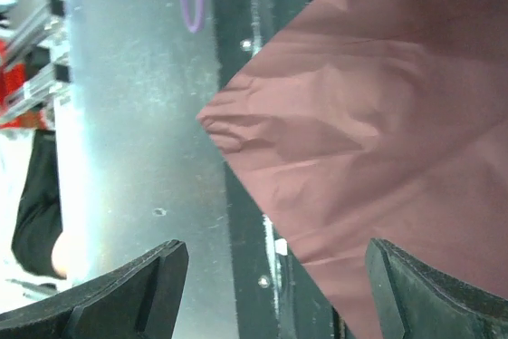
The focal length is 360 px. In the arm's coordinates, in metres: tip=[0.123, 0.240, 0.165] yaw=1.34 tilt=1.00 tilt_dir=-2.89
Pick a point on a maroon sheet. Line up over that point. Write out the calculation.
Maroon sheet: at (407, 115)
Where the gripper would land: (388, 224)
Offset right in the picture ~ 0.011 m
Offset up in the picture ~ 0.076 m
Picture right, in the arm's axes = (cos(yaw), sin(yaw)) = (cos(1.34), sin(1.34)) = (0.229, 0.973)
Picture up, in the arm's axes = (-sin(yaw), cos(yaw)) = (-0.973, 0.229)
Move = offset right * picture right + offset up * picture up = 0.011 * (0.229, 0.973) + 0.076 * (-0.973, 0.229) = (-0.071, 0.028) m
Goal = tip + move = (0.123, 0.240) + (-0.071, 0.028) = (0.052, 0.268) m
Distance to move = sqrt((-0.071)**2 + 0.028**2) = 0.076 m
Already lined up (within 0.02 m)? 0.076 >= 0.02, so no
